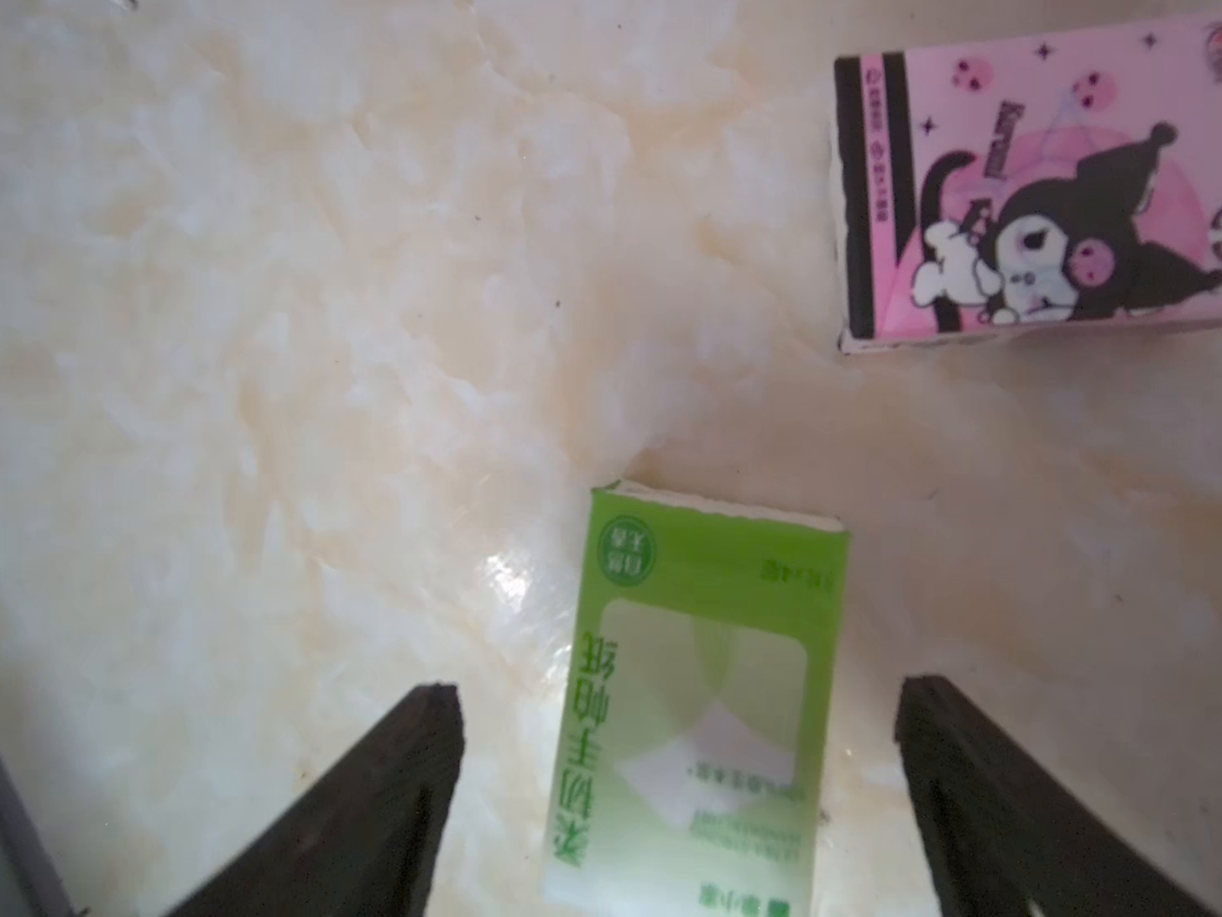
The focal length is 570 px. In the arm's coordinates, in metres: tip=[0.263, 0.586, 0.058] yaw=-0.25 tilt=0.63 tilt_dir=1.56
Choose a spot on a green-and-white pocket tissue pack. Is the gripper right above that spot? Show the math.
Green-and-white pocket tissue pack: at (698, 696)
Spot straight below the gripper: (682, 709)
Gap right in the picture ≈ 0.003 m
Gap up in the picture ≈ 0.002 m
Picture right, in the arm's axes = (cos(yaw), sin(yaw)) = (cos(-0.25), sin(-0.25)) = (0.969, -0.247)
Picture up, in the arm's axes = (-sin(yaw), cos(yaw)) = (0.247, 0.969)
Move = gap right · picture right + gap up · picture up = 0.003 · (0.969, -0.247) + 0.002 · (0.247, 0.969) = (0.003, 0.001) m
Target = tip + move = (0.263, 0.586) + (0.003, 0.001) = (0.266, 0.587) m
Length of the move = √(0.003² + 0.001²) = 0.003 m
Lined up (within 0.02 m)? 0.003 < 0.02, so yes
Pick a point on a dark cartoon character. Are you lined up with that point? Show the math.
Dark cartoon character: at (1055, 188)
Spot straight below the gripper: (682, 709)
Gap right in the picture ≈ 0.068 m
Gap up in the picture ≈ 0.088 m
Picture right, in the arm's axes = (cos(yaw), sin(yaw)) = (cos(-0.25), sin(-0.25)) = (0.969, -0.247)
Picture up, in the arm's axes = (-sin(yaw), cos(yaw)) = (0.247, 0.969)
Move = gap right · picture right + gap up · picture up = 0.068 · (0.969, -0.247) + 0.088 · (0.247, 0.969) = (0.088, 0.068) m
Target = tip + move = (0.263, 0.586) + (0.088, 0.068) = (0.351, 0.654) m
Length of the move = √(0.088² + 0.068²) = 0.111 m
Lined up (within 0.02 m)? 0.111 ≥ 0.02, so no
